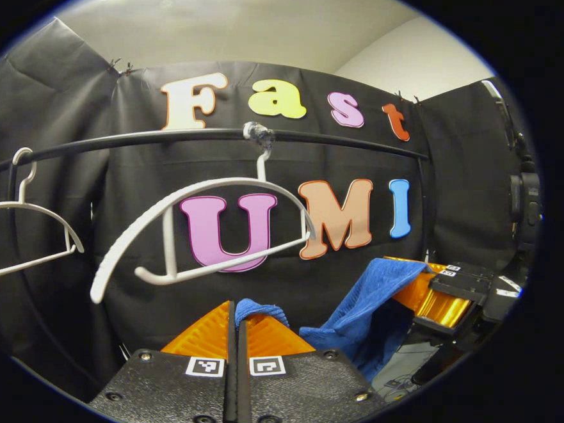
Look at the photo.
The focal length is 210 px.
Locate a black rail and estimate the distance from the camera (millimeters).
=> [212, 135], 222mm
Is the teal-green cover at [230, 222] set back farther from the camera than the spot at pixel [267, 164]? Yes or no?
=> Not in view.
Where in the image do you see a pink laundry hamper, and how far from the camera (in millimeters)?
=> Not in view.
